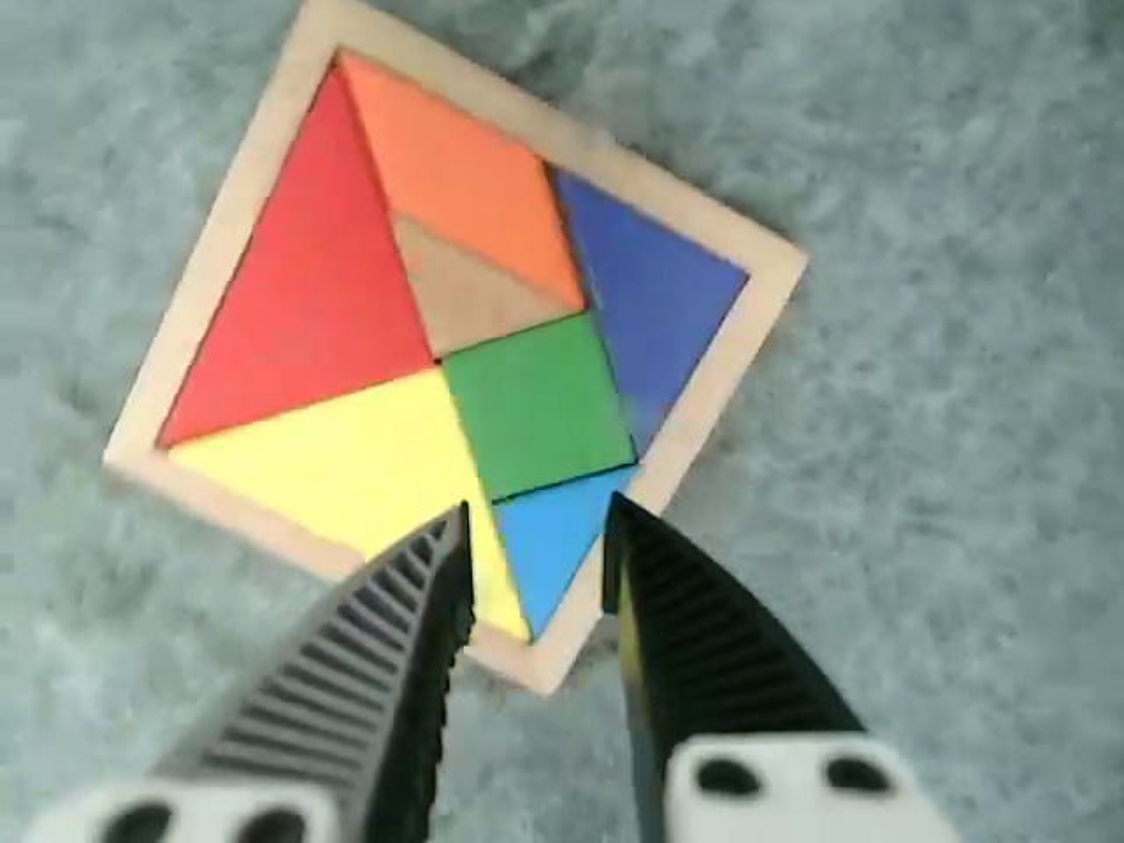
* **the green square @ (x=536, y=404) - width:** 0.033m
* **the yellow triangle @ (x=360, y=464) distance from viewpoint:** 0.171m
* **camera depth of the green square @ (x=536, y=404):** 0.167m
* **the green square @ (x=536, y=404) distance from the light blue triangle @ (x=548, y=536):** 0.029m
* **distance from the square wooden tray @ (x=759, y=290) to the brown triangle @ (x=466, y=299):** 0.059m
